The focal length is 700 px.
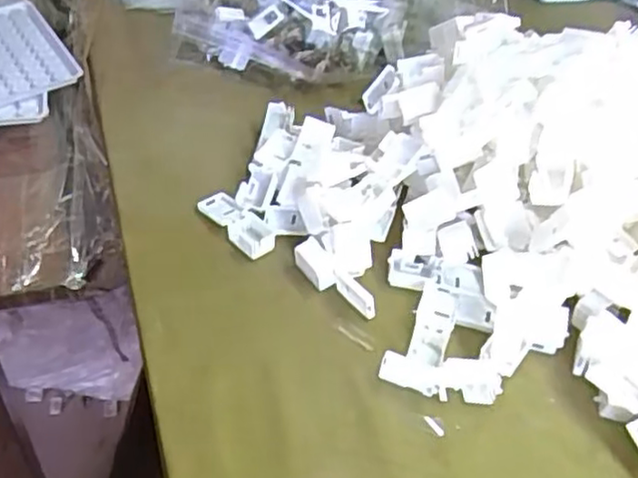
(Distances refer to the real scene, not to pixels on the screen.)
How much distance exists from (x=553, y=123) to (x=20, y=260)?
0.326 meters

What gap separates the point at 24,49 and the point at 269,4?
0.655ft

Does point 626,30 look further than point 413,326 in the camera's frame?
Yes

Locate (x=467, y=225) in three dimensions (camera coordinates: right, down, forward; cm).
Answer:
(8.2, -0.8, 39.2)

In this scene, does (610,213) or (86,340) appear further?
(86,340)

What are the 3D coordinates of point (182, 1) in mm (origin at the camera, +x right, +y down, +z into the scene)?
(-110, -193, 559)

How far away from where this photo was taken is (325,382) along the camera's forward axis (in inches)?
13.39

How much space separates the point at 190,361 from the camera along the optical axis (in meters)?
0.343

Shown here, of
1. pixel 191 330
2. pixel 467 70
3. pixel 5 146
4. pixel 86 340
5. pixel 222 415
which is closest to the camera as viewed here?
pixel 222 415

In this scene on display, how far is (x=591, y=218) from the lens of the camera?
0.362 meters

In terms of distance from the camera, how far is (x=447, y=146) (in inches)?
15.46

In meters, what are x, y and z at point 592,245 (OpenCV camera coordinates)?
(0.137, 0.003, 0.363)

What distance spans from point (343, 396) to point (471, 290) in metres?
0.099

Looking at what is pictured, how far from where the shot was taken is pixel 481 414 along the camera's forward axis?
0.336 m

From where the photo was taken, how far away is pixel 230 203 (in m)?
0.413

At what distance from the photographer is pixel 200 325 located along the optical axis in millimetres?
362

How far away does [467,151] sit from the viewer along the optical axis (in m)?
0.393

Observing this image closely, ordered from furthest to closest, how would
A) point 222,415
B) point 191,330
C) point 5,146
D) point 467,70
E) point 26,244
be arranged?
point 5,146 → point 26,244 → point 467,70 → point 191,330 → point 222,415

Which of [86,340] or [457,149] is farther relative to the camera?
[86,340]

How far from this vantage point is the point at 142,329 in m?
0.355

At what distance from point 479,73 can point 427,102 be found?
3.3cm

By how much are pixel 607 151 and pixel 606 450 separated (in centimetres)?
15.2

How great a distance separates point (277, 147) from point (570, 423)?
217mm
